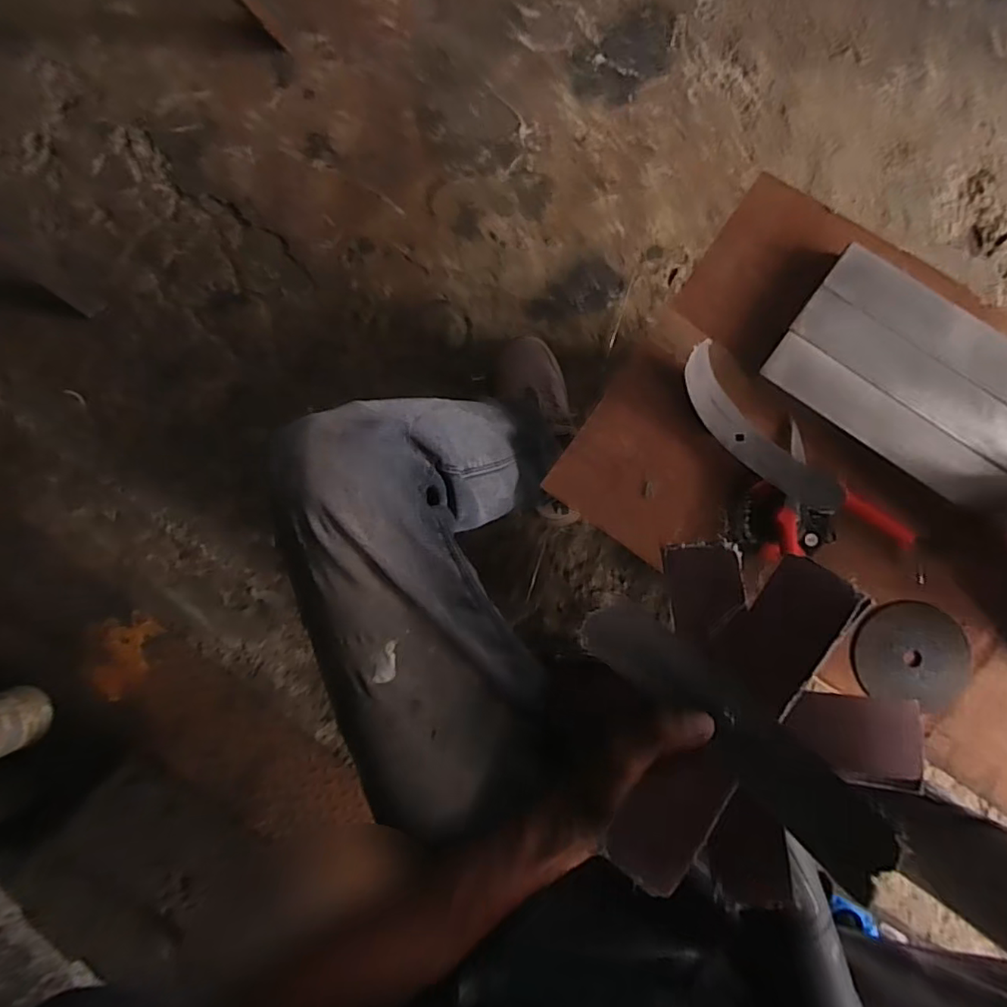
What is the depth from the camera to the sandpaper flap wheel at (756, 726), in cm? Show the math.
Edge pixels: (669, 548), (669, 893)
Actual span across the view ≈ 20.7 cm
Span in the image = 893 − 548 = 345 px
Focal length ≈ 570 px
Distance from the camera = focal length × actual span ÷ span in the image = 570 × 20.7 ÷ 345 = 34.2 cm
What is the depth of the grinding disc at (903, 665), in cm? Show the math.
Edge pixels: (849, 657), (972, 657)
Actual span across the view ≈ 11.5 cm
Span in the image = 972 − 849 = 123 px
Distance from the camera = focal length × actual span ÷ span in the image = 570 × 11.5 ÷ 123 = 53.3 cm
